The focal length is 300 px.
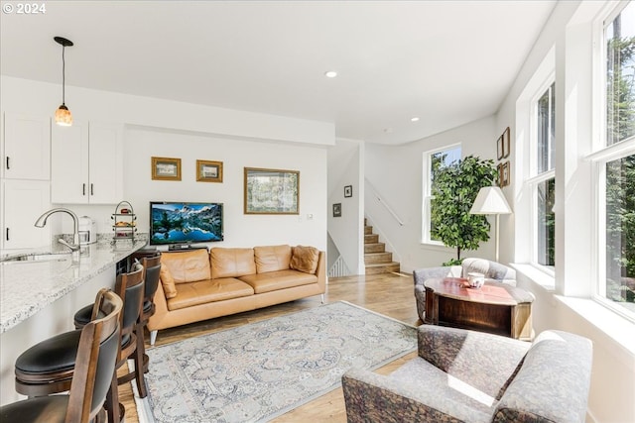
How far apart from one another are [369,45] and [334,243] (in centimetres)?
482

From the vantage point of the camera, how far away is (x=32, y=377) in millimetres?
1116

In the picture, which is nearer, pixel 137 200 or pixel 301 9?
pixel 301 9

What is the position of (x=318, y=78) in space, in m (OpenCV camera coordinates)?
(0.02, -1.51, 3.44)

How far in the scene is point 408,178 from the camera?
6484mm

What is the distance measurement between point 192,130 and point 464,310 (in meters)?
4.02

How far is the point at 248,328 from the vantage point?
10.8ft

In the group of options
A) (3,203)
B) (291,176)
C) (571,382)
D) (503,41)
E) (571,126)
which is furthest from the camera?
(291,176)

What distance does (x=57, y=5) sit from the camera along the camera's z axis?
2.20 metres

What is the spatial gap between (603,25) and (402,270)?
17.1 feet

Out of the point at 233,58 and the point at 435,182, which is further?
the point at 435,182

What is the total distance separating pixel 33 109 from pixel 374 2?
393 centimetres

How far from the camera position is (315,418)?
6.16 feet

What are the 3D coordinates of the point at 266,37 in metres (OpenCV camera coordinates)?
(-0.44, -1.51, 2.61)

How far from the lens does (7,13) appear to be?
2.28 meters

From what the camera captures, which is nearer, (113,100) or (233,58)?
(233,58)

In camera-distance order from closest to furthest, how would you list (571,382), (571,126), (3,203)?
(571,382) → (571,126) → (3,203)

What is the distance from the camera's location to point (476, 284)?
2.67m

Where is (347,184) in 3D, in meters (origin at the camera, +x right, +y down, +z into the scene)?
(0.66, -0.58, 6.60)

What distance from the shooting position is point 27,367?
1.13 m

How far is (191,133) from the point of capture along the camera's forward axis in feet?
14.5

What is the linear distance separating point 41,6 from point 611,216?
4187mm

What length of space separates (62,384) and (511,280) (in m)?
3.67
